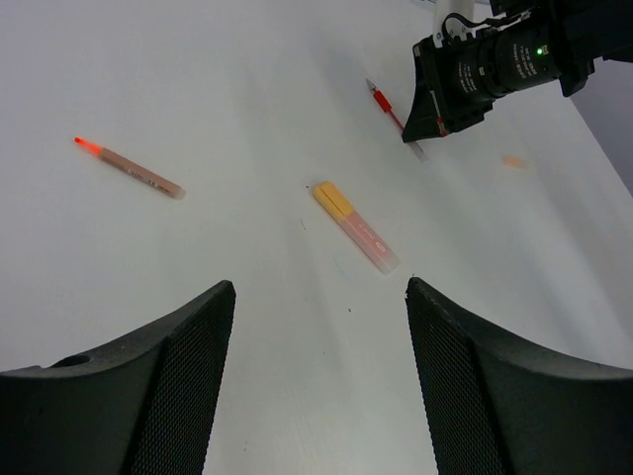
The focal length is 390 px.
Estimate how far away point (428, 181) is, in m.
0.481
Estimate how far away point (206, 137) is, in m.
0.398
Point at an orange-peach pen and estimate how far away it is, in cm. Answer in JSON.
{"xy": [104, 153], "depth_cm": 34.7}
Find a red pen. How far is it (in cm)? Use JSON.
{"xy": [379, 96], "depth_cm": 51.1}
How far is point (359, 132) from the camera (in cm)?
47.6
